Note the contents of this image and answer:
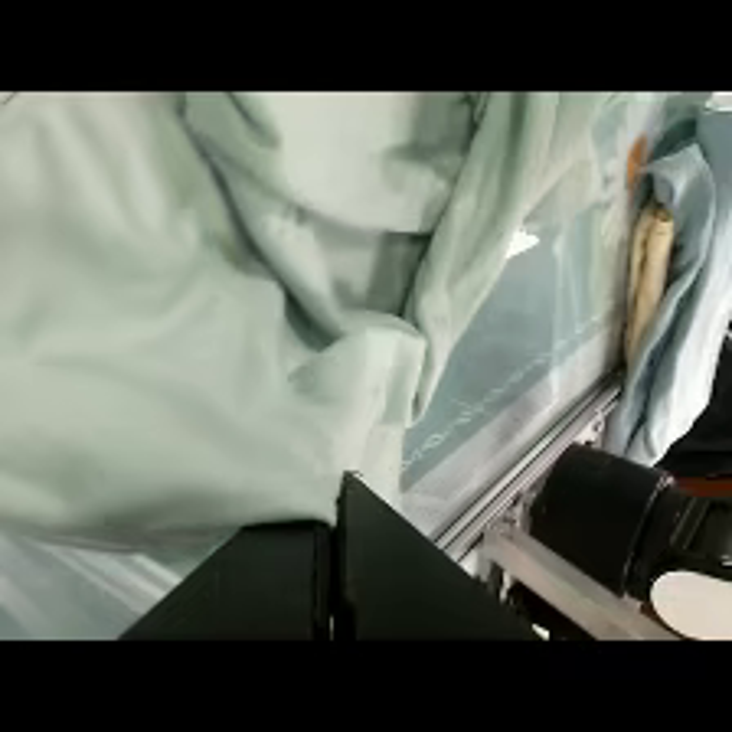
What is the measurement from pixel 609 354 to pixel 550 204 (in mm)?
228

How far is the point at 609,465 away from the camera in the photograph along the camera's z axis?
1.833 feet

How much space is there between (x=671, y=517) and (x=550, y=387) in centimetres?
11.5

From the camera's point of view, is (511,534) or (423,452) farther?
(511,534)

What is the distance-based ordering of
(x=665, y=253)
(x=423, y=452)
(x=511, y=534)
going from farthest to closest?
(x=665, y=253)
(x=511, y=534)
(x=423, y=452)

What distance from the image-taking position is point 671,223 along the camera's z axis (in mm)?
616

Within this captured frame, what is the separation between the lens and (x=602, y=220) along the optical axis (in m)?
0.54

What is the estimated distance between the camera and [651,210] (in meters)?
0.61

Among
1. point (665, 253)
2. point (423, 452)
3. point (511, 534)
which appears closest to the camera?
point (423, 452)

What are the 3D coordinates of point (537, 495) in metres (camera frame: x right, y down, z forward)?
(0.136, 0.081, 0.546)

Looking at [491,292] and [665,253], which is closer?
[491,292]

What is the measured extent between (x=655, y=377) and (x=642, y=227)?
0.450 ft

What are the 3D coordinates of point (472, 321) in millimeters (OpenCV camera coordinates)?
(69, -30, 413)

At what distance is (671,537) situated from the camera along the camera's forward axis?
0.51m

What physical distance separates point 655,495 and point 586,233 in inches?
7.11

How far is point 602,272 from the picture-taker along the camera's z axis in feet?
1.87

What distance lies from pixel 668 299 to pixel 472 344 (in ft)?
0.98

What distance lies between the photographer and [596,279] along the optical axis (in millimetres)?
562

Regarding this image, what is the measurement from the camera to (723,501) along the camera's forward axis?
521 millimetres

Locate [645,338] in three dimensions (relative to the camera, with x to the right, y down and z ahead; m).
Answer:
(0.254, -0.034, 0.656)

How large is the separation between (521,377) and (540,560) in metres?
0.12

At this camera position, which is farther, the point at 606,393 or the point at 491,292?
the point at 606,393

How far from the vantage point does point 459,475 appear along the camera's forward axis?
0.45 m
